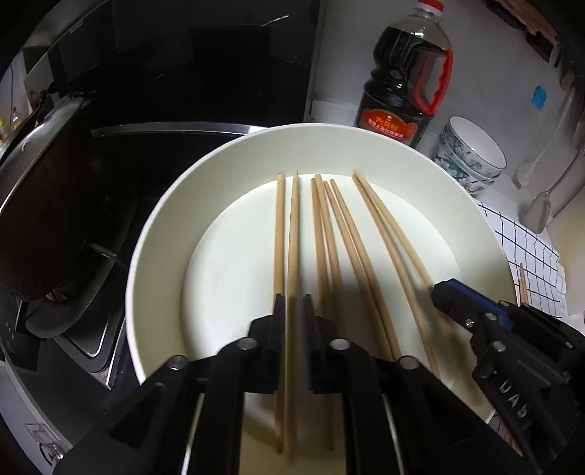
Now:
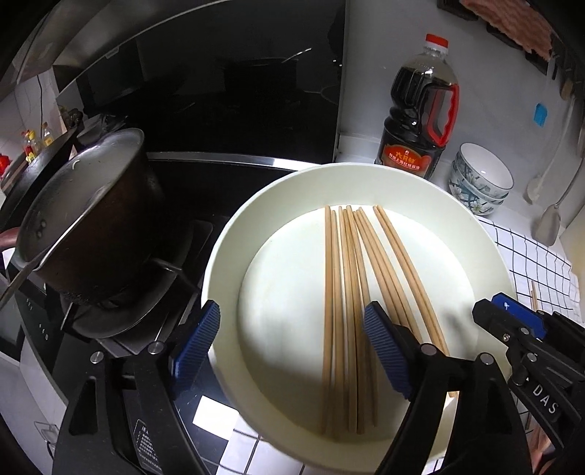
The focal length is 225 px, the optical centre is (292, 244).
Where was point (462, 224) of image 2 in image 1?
[453, 200]
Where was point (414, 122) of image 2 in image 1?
[399, 85]
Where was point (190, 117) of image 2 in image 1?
[150, 85]
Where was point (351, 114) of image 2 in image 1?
[327, 78]
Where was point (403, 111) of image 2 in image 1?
[387, 73]
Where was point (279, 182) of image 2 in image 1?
[231, 144]
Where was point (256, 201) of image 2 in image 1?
[202, 167]
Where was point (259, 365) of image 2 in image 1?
hidden
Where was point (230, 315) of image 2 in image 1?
[171, 306]
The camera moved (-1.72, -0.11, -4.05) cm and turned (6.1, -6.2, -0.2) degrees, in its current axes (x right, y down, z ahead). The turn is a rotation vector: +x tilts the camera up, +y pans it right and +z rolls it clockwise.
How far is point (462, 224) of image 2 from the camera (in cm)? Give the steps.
In image 1: (453, 200)
Lens distortion: too large to triangulate
Depth by eye ≈ 20.8 cm
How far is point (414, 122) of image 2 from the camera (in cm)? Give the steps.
In image 1: (399, 85)
Lens distortion: too large to triangulate
Depth by eye ≈ 23.8 cm
